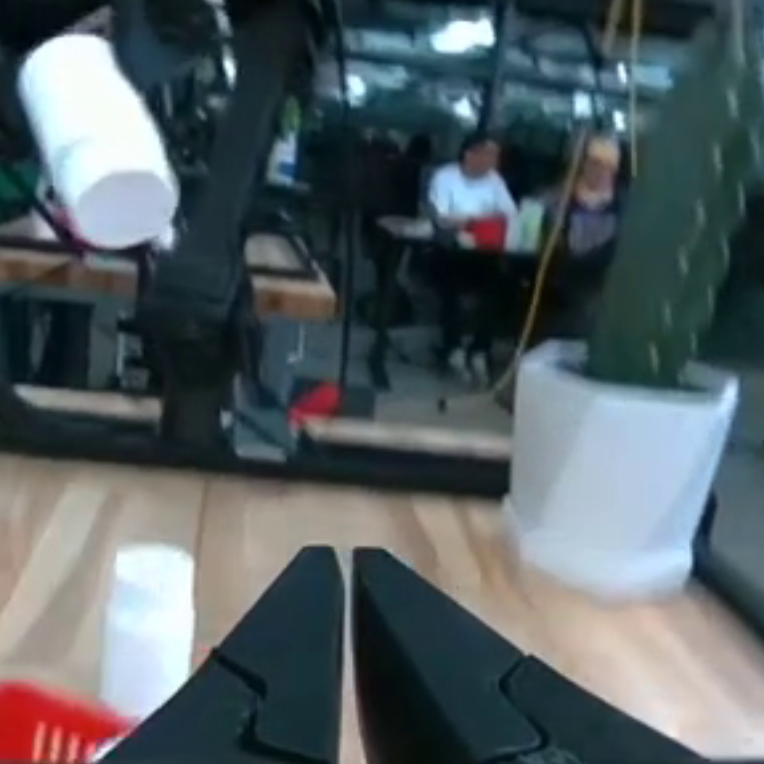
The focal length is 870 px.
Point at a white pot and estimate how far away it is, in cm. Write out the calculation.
Pixel: (614, 446)
Edge pixels: (512, 456), (708, 492)
Apparent span = √((708 - 512)² + (492 - 456)²) = 199 px
Actual span ≈ 12.7 cm
Distance from the camera = focal length · actual span / apparent span = 870 · 12.7 / 199 = 55.5 cm
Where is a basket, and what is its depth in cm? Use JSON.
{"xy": [17, 728], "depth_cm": 31.0}
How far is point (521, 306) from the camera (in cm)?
395.3
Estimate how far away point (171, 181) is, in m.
0.28
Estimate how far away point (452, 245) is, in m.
3.92
